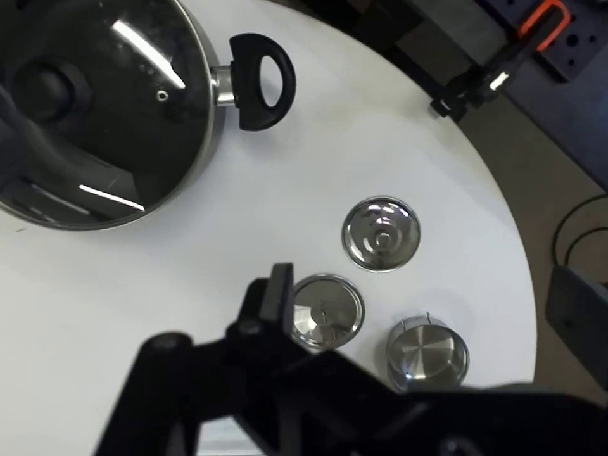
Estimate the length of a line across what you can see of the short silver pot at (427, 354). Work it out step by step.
Real span ≈ 9.7 cm
Edges: (385, 355), (467, 347)
Apparent span = √((467 - 385)² + (355 - 347)²) = 82 px
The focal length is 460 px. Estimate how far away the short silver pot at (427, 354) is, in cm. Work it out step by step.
Depth = focal length × real span / apparent span = 460 × 9.7 / 82 = 54.4 cm
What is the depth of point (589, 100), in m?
0.434
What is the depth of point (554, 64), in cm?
41.4
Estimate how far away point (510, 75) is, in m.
0.403
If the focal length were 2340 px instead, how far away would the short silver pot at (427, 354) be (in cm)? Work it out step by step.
Depth = focal length × real span / apparent span = 2340 × 9.7 / 82 = 276.8 cm
